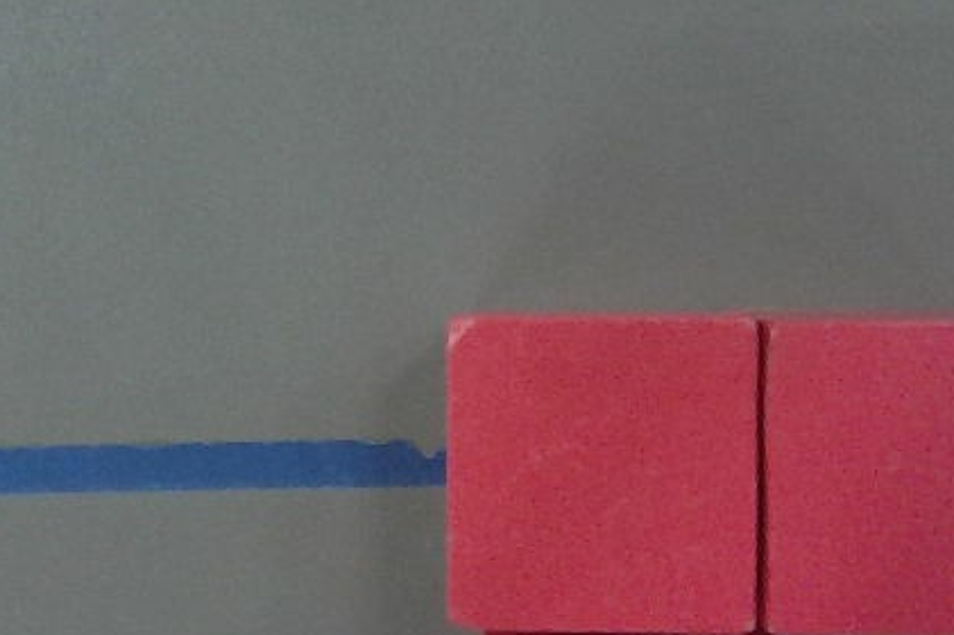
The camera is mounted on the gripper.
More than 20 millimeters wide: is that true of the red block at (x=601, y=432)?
yes

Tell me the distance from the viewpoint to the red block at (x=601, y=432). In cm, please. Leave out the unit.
16.8

